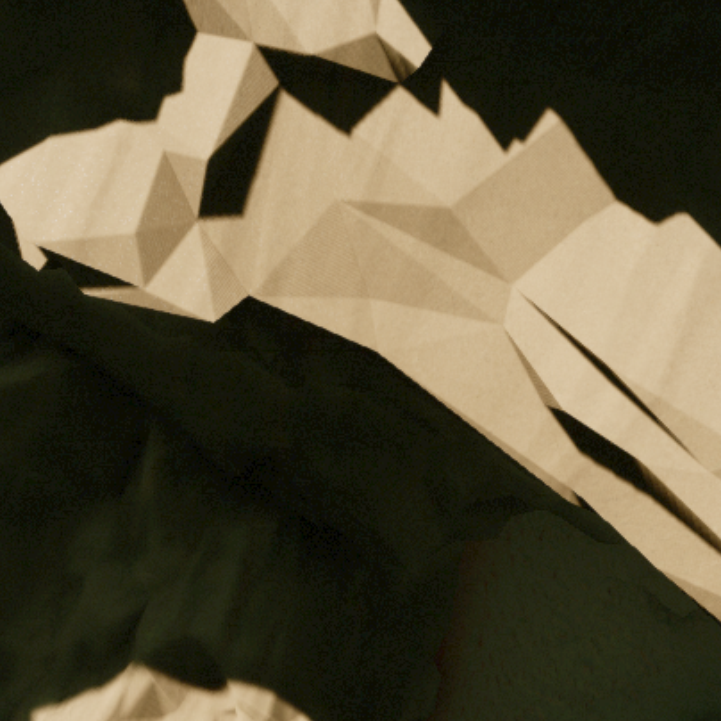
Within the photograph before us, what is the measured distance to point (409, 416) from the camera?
8165mm

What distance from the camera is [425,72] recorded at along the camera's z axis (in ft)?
14.0

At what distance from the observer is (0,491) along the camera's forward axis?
364 inches

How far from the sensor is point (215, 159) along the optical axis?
4385 mm

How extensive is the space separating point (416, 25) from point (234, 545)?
9190mm

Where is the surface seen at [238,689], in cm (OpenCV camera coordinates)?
(-216, 570, 1023)

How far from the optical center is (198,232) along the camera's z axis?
15.2 feet

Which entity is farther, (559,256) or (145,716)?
(145,716)

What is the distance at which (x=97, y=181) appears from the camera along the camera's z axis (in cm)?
434

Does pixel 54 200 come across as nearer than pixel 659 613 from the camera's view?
Yes

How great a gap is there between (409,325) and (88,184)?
2856 mm

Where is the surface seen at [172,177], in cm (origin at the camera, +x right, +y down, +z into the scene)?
(-152, -149, 445)

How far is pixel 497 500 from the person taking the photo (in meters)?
10.2

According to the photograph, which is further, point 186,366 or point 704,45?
point 186,366

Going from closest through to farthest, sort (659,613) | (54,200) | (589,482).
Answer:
1. (54,200)
2. (589,482)
3. (659,613)

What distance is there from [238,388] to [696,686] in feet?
59.4

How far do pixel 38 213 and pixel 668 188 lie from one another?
484cm

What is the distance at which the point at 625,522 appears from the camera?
16.9ft

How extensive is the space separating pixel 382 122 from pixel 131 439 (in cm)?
796

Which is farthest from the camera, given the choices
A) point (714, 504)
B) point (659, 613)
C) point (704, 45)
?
point (659, 613)

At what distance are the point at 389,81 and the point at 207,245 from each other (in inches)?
76.7

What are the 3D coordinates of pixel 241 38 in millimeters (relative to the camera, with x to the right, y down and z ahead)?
(-912, -2478, 4195)

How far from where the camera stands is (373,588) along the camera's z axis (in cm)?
1256
